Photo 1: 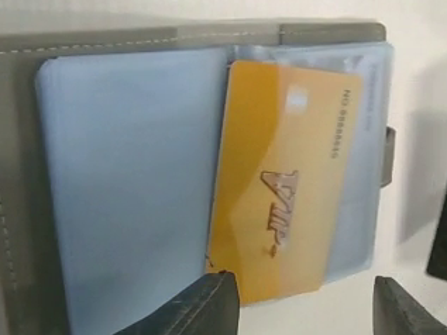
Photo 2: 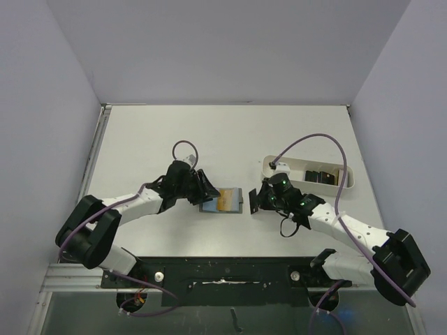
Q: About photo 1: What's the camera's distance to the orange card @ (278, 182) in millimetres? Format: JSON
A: {"result_mm": 190}
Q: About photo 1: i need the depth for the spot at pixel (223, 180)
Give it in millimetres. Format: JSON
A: {"result_mm": 180}
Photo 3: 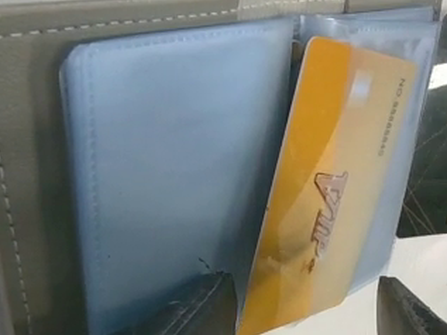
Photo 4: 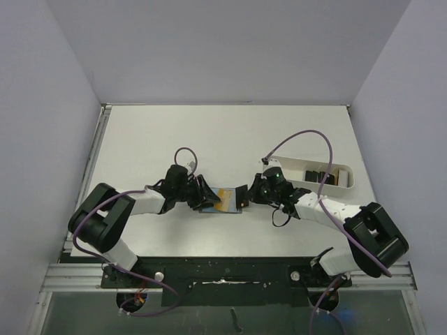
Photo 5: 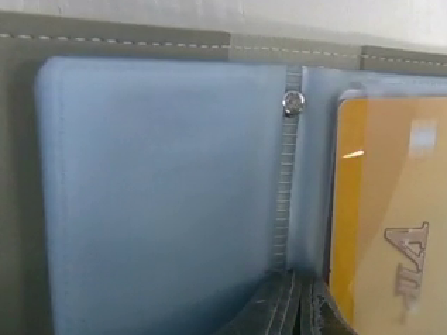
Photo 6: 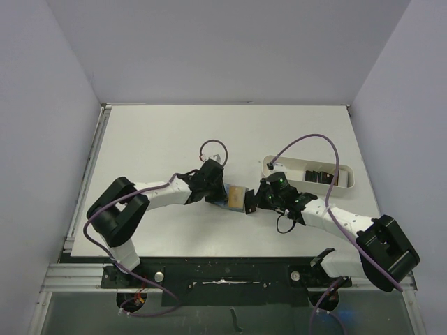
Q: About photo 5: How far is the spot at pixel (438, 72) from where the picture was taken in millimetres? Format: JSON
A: {"result_mm": 159}
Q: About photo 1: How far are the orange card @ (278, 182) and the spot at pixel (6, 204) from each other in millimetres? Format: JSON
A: {"result_mm": 83}
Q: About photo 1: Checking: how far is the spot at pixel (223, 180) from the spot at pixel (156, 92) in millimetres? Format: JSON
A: {"result_mm": 36}
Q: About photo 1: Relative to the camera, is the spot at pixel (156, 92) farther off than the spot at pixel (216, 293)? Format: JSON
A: {"result": true}
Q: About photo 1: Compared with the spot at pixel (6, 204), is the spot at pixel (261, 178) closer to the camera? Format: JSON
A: {"result": false}
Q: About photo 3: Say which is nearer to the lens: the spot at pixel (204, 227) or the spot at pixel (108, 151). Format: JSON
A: {"result": "spot at pixel (108, 151)"}
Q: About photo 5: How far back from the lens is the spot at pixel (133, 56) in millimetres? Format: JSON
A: {"result_mm": 130}
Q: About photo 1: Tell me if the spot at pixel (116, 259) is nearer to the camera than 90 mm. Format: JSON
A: {"result": false}
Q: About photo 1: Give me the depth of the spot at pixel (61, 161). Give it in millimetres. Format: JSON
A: {"result_mm": 150}
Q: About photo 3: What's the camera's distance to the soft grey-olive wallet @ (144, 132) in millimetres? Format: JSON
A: {"result_mm": 116}
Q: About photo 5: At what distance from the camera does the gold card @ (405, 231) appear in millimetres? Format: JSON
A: {"result_mm": 149}
